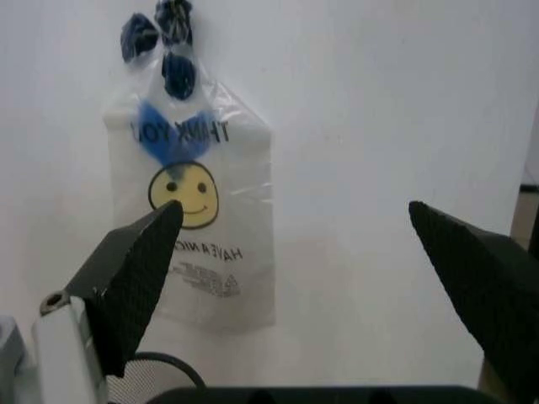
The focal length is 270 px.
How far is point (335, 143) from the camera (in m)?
0.41
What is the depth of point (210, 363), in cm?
51.1
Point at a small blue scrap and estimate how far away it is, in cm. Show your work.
Location: (139, 37)
Opposite edges: (120, 43), (152, 26)
Size in the image = √((152 − 120)² + (43 − 26)²) = 36 px
True size ≈ 5.5 cm
Distance from the camera = focal length × true size / size in the image = 270 × 5.5 / 36 = 41.2 cm
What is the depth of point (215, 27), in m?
0.40
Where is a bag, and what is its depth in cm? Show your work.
Location: (197, 151)
Opposite edges: (113, 191), (271, 187)
Size in the image = √((271 − 113)² + (191 − 187)²) = 158 px
True size ≈ 27.3 cm
Distance from the camera = focal length × true size / size in the image = 270 × 27.3 / 158 = 46.7 cm
